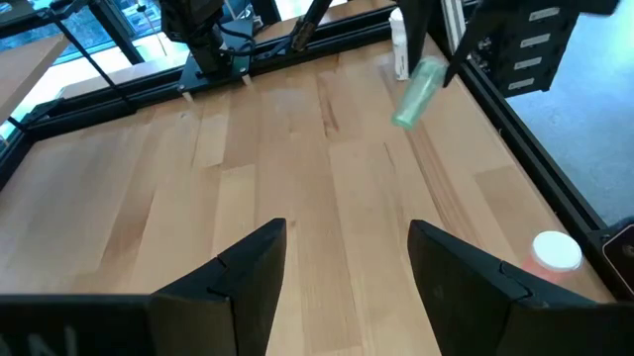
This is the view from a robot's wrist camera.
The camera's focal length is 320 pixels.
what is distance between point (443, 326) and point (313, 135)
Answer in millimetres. They're about 352 mm apart.
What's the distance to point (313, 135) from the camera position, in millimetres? Around 418 mm.
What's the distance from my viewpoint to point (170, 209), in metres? 0.40 m, roughly.
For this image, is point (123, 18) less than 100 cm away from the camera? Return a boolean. False
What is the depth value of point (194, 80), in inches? 21 in from the camera.
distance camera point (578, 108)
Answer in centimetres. Close to 134 cm.
